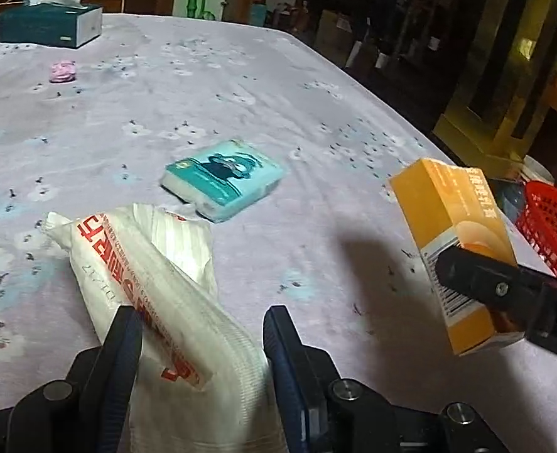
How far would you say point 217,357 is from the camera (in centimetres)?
10.0

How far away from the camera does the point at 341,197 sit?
31.0 cm

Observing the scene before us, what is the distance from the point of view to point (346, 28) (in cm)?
327.4

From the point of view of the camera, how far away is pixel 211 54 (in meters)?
0.522

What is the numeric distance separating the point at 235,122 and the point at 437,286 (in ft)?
0.850

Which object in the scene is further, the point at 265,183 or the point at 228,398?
the point at 265,183

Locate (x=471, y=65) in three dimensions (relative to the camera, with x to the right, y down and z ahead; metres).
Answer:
(1.140, -0.879, 1.864)

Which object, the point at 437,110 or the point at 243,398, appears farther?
the point at 437,110

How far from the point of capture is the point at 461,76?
1946mm

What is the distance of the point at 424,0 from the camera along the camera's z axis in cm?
283.4

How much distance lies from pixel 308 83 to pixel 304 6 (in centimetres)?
452.6

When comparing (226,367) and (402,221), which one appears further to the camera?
(402,221)

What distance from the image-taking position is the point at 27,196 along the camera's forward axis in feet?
0.701

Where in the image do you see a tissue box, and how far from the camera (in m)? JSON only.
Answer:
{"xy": [50, 22], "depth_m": 0.411}

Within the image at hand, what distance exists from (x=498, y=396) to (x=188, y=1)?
1.332 metres

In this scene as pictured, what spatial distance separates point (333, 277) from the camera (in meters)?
0.238

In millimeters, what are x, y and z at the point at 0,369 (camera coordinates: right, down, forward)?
(-120, 66, 130)

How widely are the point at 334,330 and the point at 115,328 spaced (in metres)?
0.139

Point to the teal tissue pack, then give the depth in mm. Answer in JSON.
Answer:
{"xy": [221, 179], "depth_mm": 247}
